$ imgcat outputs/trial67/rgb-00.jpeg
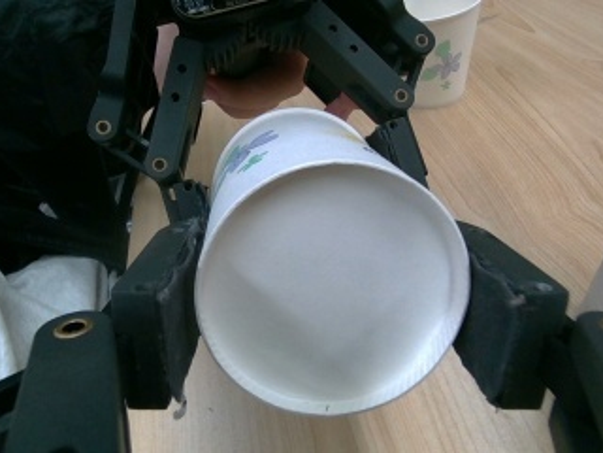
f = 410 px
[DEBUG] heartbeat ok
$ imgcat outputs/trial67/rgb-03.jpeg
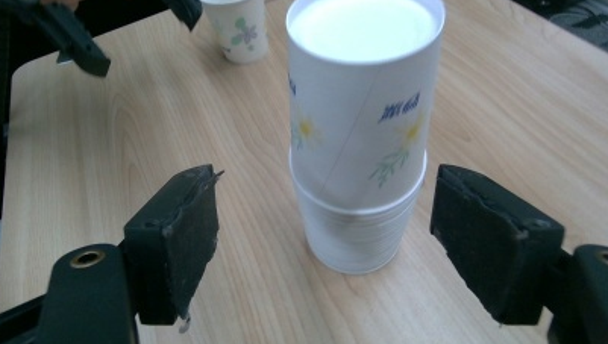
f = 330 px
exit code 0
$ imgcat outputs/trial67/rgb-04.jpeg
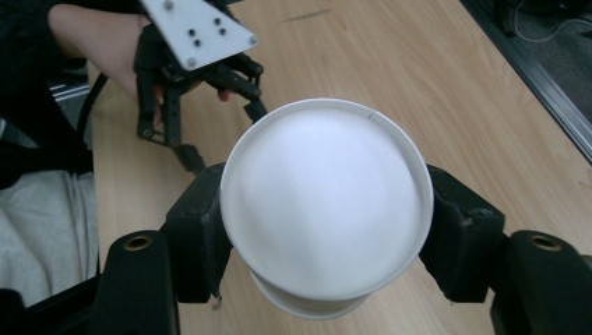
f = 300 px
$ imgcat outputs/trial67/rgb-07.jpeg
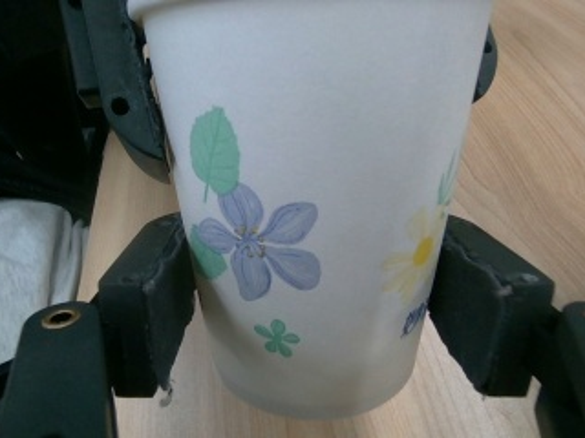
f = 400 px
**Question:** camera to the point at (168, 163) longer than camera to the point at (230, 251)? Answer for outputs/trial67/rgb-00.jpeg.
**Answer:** yes

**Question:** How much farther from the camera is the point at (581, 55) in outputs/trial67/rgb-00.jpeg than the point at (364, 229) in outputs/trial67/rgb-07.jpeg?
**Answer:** 11.2 inches

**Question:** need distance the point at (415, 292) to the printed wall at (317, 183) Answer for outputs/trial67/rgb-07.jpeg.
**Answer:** 1.3 inches

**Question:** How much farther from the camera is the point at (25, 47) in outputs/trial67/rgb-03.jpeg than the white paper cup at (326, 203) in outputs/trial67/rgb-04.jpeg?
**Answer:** 14.5 inches

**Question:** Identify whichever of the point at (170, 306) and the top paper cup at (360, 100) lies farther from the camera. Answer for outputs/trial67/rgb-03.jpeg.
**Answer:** the top paper cup at (360, 100)

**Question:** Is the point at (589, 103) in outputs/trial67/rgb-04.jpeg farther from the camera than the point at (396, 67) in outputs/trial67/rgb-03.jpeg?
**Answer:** yes

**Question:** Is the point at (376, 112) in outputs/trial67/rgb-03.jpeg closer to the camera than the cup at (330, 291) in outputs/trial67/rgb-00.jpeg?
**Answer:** no

